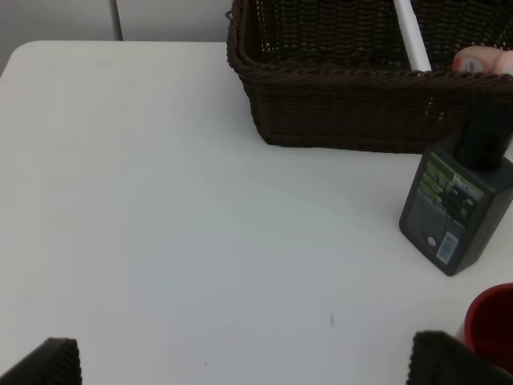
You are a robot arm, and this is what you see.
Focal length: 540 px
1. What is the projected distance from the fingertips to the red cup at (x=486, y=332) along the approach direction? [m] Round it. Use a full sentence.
The forward distance from the fingertips along the gripper's axis to the red cup at (x=486, y=332) is 0.19 meters.
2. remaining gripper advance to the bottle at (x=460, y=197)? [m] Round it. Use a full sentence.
The approach-axis offset between the TCP and the bottle at (x=460, y=197) is 0.25 meters.
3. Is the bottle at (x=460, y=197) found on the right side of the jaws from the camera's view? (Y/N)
Y
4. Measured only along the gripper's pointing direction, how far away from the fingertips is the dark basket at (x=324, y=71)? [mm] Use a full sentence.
The gripper's remaining advance to be level with the dark basket at (x=324, y=71) is 355 millimeters.
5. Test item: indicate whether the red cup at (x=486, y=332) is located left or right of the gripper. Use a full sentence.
Relative to my fingers, the red cup at (x=486, y=332) is on my right.
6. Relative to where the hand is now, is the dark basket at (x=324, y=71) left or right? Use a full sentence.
From the hand's current position, the dark basket at (x=324, y=71) is to the right.
